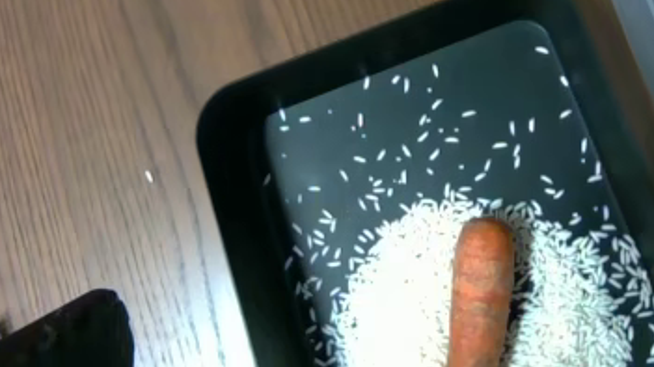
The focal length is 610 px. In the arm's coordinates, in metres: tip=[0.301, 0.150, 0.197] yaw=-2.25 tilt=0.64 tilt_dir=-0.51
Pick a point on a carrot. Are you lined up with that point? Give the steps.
Carrot: at (485, 263)
Spot straight below the gripper: (457, 251)
Error right in the picture ≈ 0.013 m
Error up in the picture ≈ -0.005 m
Picture right, in the arm's axes = (cos(yaw), sin(yaw)) = (cos(-2.25), sin(-2.25)) = (-0.628, -0.778)
Picture up, in the arm's axes = (-sin(yaw), cos(yaw)) = (0.778, -0.628)
Move = error right · picture right + error up · picture up = 0.013 · (-0.628, -0.778) + (-0.005) · (0.778, -0.628) = (-0.012, -0.007) m
Target = tip + move = (0.301, 0.150) + (-0.012, -0.007) = (0.289, 0.143) m
Distance to move = √((-0.012)² + (-0.007)²) = 0.014 m
Lined up (within 0.02 m)? 0.014 < 0.02, so yes
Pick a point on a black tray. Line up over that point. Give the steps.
Black tray: at (274, 155)
Spot straight below the gripper: (457, 251)
Error right in the picture ≈ -0.096 m
Error up in the picture ≈ 0.046 m
Picture right, in the arm's axes = (cos(yaw), sin(yaw)) = (cos(-2.25), sin(-2.25)) = (-0.628, -0.778)
Picture up, in the arm's axes = (-sin(yaw), cos(yaw)) = (0.778, -0.628)
Move = error right · picture right + error up · picture up = -0.096 · (-0.628, -0.778) + 0.046 · (0.778, -0.628) = (0.096, 0.046) m
Target = tip + move = (0.301, 0.150) + (0.096, 0.046) = (0.397, 0.196) m
Distance to move = √(0.096² + 0.046²) = 0.106 m
Lined up already (within 0.02 m)? 0.106 ≥ 0.02, so no
